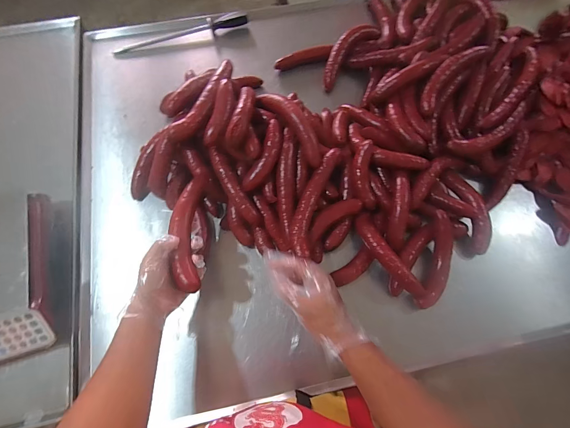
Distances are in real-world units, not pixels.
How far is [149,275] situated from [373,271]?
452 mm

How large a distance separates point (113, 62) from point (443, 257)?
1.030m

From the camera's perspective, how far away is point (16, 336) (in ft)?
1.806

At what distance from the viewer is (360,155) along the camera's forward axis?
0.661 meters

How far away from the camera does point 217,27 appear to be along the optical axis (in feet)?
2.944

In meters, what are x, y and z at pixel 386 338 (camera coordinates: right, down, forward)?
(0.220, 0.270, 0.638)

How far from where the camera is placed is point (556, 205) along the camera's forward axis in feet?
2.349

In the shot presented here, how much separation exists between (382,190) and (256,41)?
24.22 inches

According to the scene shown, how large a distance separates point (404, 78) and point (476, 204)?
34.2cm

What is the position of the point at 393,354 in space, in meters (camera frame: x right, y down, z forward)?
(0.233, 0.302, 0.635)

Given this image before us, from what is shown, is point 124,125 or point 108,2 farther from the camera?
point 108,2

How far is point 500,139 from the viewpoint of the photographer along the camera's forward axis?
67.7cm

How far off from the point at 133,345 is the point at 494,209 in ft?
2.805

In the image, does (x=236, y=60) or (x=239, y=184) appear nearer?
(x=239, y=184)

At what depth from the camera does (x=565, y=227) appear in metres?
0.707

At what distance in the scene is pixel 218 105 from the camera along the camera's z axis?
24.27 inches

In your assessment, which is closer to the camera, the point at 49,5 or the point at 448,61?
the point at 448,61

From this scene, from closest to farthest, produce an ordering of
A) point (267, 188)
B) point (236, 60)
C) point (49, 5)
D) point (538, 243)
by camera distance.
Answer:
1. point (267, 188)
2. point (538, 243)
3. point (236, 60)
4. point (49, 5)

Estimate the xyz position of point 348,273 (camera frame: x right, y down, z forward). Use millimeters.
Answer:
(141, 130, 651)

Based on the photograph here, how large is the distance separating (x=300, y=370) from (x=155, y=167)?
53.1 cm

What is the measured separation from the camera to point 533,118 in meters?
0.744

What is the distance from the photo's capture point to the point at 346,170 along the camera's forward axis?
0.697 m

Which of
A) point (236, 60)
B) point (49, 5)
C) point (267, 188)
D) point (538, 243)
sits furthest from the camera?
point (49, 5)
